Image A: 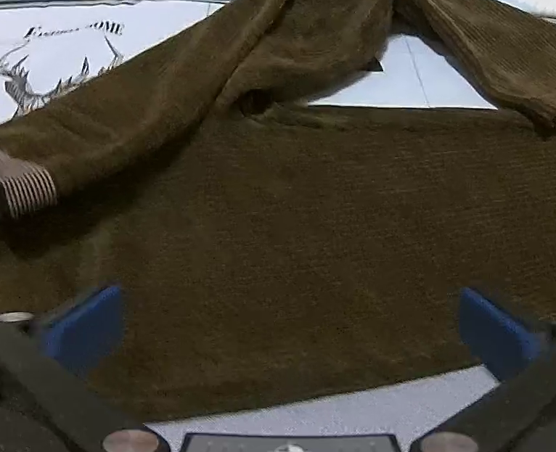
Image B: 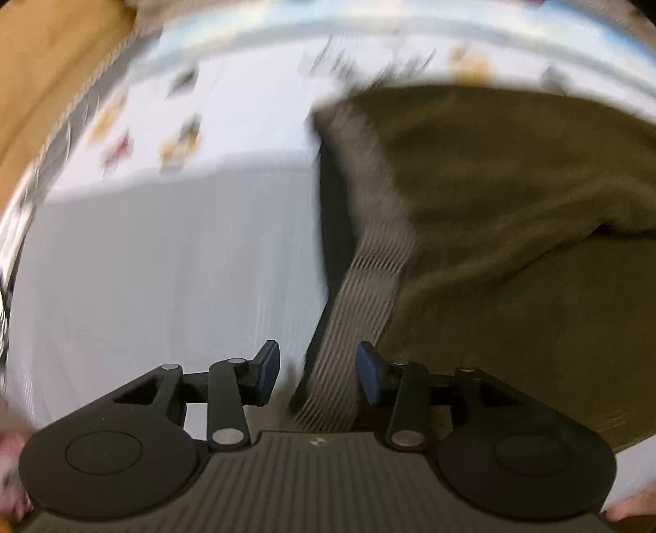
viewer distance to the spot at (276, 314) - 23.6 cm.
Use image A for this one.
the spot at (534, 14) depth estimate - 65.3 cm.
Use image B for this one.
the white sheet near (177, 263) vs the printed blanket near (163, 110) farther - The printed blanket.
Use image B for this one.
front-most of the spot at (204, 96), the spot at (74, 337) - The spot at (74, 337).
